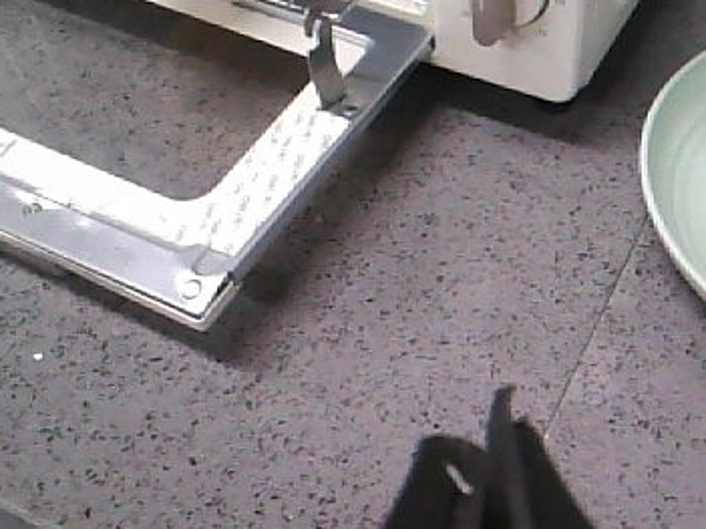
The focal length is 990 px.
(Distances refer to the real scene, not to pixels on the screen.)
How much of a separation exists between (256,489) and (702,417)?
150 mm

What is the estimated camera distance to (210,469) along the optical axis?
13.09 inches

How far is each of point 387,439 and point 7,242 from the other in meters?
0.166

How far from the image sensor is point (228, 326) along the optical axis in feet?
1.211

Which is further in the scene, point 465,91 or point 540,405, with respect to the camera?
point 465,91

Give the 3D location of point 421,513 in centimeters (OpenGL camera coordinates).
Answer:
(0.6, -2.3, -9.3)

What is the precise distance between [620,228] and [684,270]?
54mm

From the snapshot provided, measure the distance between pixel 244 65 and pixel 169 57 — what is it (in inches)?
1.41

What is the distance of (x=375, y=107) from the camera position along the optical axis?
1.254ft

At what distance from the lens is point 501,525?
9.2cm

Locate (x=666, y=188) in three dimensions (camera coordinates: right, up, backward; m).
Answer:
(0.121, 0.029, -0.372)

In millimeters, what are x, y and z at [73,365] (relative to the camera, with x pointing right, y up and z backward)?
(-98, -35, -365)

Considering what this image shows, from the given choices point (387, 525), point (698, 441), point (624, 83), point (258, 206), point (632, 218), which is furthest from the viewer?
point (624, 83)

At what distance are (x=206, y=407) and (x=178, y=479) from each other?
1.07 inches

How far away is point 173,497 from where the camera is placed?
32.7cm

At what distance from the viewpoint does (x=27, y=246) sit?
1.185ft

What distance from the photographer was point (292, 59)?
46.4cm

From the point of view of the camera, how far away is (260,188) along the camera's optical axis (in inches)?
14.06

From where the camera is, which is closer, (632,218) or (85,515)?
(85,515)

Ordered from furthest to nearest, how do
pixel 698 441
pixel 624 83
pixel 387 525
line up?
1. pixel 624 83
2. pixel 698 441
3. pixel 387 525

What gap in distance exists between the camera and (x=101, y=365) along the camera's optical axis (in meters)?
0.364

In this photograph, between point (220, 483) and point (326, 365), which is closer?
point (220, 483)
